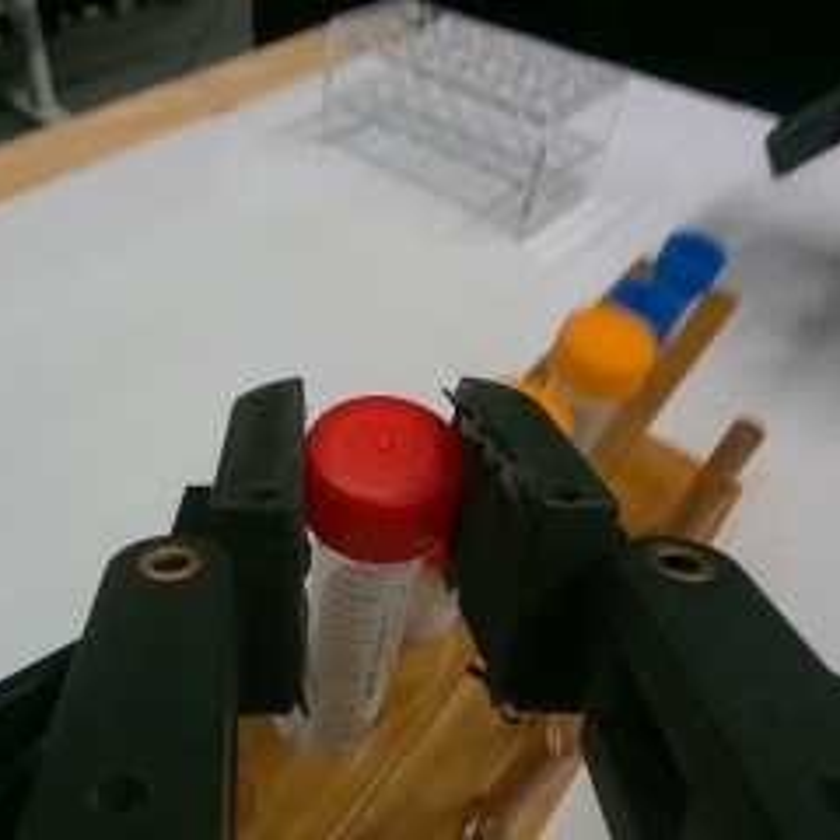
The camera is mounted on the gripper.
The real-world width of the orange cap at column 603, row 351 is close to 2.0 centimeters.
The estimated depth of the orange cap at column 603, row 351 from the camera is 16.5 centimeters.
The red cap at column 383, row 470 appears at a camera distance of 9.4 centimeters.
